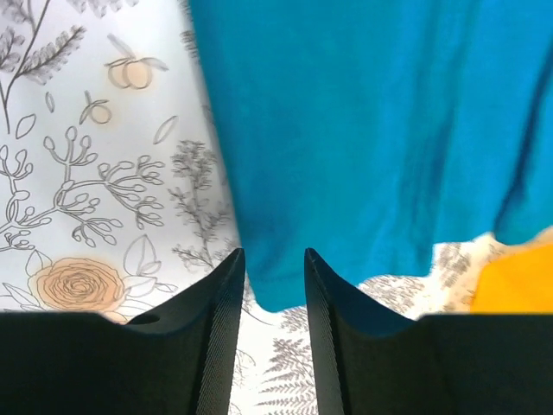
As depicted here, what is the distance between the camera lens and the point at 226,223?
163 millimetres

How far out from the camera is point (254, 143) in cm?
13.6

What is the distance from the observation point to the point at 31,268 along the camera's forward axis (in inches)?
5.99

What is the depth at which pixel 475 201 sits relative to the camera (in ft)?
0.613

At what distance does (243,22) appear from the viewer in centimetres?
11.4

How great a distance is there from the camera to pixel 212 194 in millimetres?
152

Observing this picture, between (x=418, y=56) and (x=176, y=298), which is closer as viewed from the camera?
(x=176, y=298)

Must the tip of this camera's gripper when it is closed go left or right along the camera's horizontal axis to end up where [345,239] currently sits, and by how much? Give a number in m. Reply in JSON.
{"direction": "right", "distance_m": 0.038}

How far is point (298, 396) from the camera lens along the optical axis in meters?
0.274

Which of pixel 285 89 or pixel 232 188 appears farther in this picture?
pixel 232 188

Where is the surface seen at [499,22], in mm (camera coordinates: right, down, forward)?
(90, -76, 135)

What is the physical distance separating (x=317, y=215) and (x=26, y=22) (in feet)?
0.434

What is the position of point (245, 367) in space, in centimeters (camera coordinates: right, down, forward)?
(-2.2, 10.9, 23.5)

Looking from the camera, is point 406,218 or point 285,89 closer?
point 285,89

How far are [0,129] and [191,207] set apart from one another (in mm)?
74

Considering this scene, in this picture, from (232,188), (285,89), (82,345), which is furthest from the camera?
(232,188)

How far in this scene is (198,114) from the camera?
0.131m

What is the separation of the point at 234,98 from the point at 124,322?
0.443 feet

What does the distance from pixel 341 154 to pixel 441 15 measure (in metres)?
0.064

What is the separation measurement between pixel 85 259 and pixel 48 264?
16mm

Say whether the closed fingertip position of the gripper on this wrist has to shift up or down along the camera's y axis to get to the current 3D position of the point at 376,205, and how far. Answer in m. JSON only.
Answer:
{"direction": "up", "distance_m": 0.022}

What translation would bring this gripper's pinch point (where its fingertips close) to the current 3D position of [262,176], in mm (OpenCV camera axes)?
(-5, -34, -1)

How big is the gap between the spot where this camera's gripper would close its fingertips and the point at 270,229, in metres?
0.022

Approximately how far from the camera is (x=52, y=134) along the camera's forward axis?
123 mm

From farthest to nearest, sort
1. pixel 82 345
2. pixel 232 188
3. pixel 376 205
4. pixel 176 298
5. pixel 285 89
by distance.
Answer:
1. pixel 376 205
2. pixel 232 188
3. pixel 285 89
4. pixel 176 298
5. pixel 82 345

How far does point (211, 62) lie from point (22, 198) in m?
0.093

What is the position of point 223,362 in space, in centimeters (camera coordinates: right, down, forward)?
(-1.5, 4.2, 9.4)
